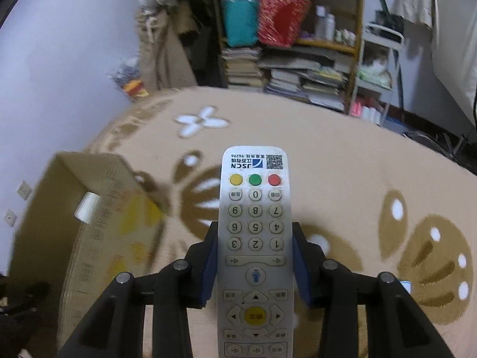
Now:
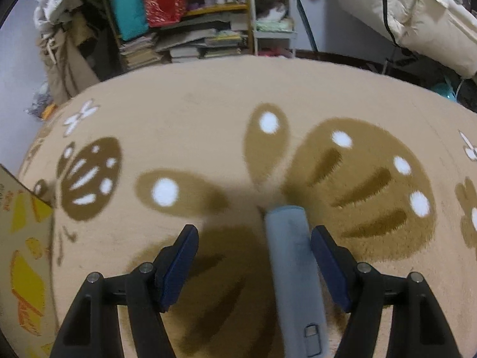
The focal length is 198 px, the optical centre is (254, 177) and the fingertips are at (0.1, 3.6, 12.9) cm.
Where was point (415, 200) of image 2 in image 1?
[461, 288]
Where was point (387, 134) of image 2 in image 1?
[460, 234]
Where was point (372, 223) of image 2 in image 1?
[435, 298]
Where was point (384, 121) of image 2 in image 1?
[460, 222]
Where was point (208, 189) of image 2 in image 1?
[351, 254]
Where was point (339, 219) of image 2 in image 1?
[420, 292]
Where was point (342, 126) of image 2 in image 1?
[437, 223]
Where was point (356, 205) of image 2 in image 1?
[431, 284]
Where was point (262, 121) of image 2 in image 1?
[393, 207]
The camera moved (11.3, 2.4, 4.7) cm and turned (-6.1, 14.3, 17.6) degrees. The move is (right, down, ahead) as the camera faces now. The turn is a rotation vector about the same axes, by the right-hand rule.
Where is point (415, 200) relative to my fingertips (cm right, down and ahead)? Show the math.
In image 1: (461, 288)
Lens distortion: too large to triangulate
Depth ≈ 14.3 cm
Right of the camera ≈ 15.6 cm
Down from the camera ≈ 2.3 cm
Offset = (right, down, depth) - fingertips = (15.6, 2.3, 14.3) - (0.1, 3.6, 12.9) = (15.5, -1.3, 1.4) cm
Between the fingers? no
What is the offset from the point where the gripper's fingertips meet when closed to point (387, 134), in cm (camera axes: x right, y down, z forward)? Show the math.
In image 1: (460, 234)
Lens distortion: too large to triangulate
Depth ≈ 18.7 cm
Right of the camera ≈ 15.4 cm
Down from the camera ≈ -5.0 cm
Offset = (right, down, depth) - fingertips = (15.4, -5.0, 18.7) - (0.1, 3.6, 12.9) = (15.3, -8.6, 5.8) cm
Between the fingers? no
